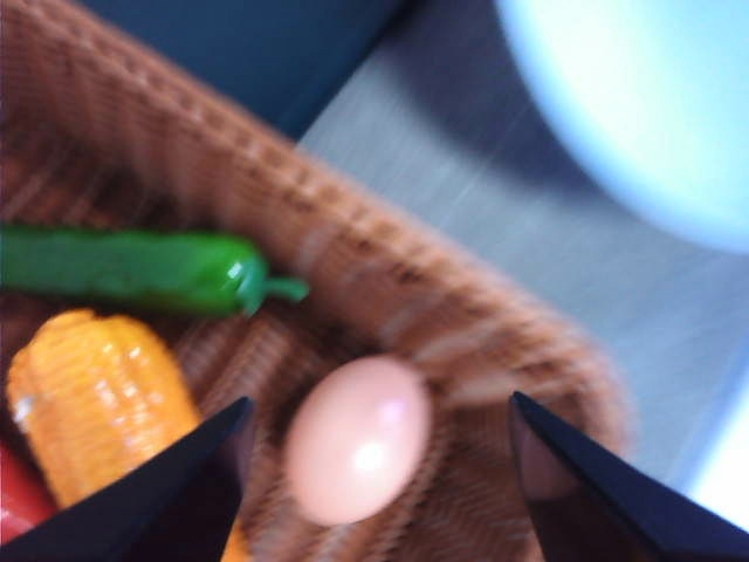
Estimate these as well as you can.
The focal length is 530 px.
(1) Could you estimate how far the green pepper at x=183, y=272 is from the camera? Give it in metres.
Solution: About 0.182 m
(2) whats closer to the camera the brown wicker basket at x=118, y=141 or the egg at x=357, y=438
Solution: The egg
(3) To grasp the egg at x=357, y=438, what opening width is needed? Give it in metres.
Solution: About 0.045 m
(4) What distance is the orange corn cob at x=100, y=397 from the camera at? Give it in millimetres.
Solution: About 161 mm
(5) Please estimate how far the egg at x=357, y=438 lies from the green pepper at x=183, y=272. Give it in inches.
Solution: About 3.2 in
